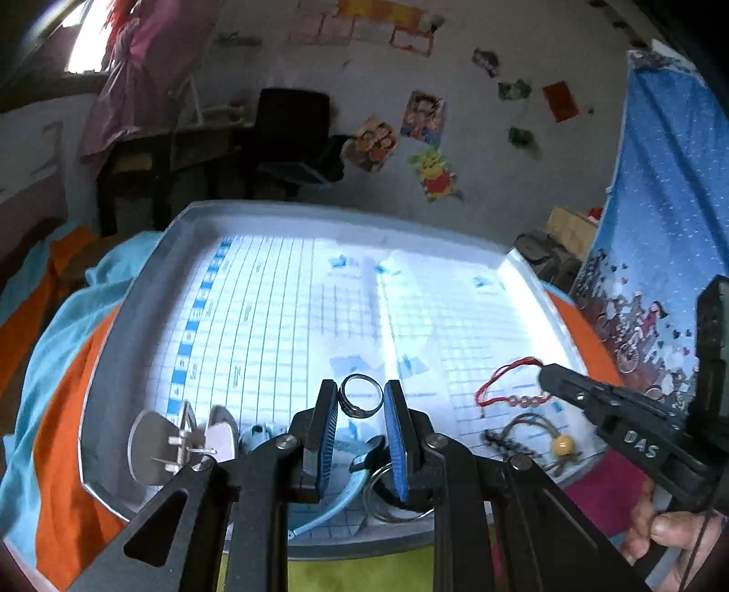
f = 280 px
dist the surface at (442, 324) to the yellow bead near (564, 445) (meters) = 0.139
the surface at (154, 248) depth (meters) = 0.169
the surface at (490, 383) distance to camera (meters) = 0.192
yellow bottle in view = NO
